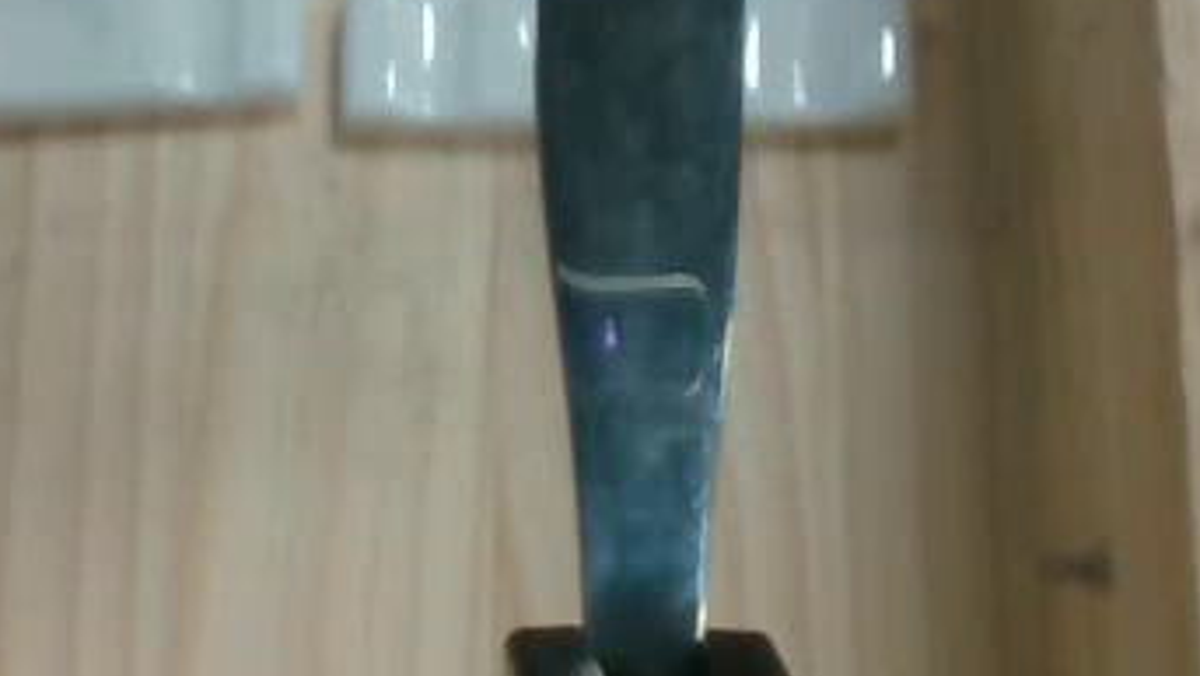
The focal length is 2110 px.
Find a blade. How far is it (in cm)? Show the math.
Position in the image: (648, 159)
Edges: (543, 157), (739, 161)
Apparent size = sqrt((739 - 543)^2 + (161 - 157)^2) = 196 px
True size ≈ 1.5 cm
Distance = focal length * true size / apparent size = 2110 * 1.5 / 196 = 16.1 cm
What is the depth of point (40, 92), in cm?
44.2
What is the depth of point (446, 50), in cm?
43.3
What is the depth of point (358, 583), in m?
0.416
